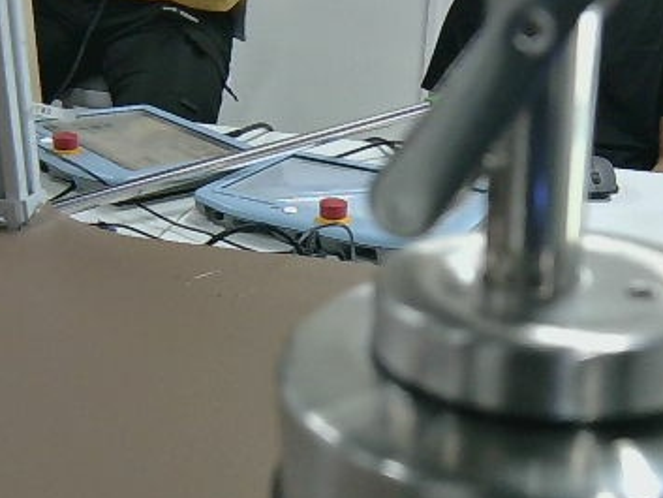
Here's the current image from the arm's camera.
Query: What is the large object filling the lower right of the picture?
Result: It is a shiny, rounded metal fixture with an upright post on top.
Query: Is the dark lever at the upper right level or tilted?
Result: Tilted
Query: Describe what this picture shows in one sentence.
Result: A blurry metal fixture with a dark lever stands in front of a brown surface, with two blue-framed tablet-like devices with red buttons, cables and people in dark clothing behind it.
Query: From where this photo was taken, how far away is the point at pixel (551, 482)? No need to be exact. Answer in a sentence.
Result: From the lens, the point at pixel (551, 482) is about 0.16 m away.
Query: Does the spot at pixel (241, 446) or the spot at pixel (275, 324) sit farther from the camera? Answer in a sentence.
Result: Comparing the spot at pixel (241, 446) with the spot at pixel (275, 324), the object at greater depth is the spot at pixel (275, 324).
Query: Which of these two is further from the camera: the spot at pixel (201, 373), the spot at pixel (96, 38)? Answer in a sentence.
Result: Ranking the spot at pixel (201, 373) and the spot at pixel (96, 38) by depth, the farther comes out as the spot at pixel (96, 38).
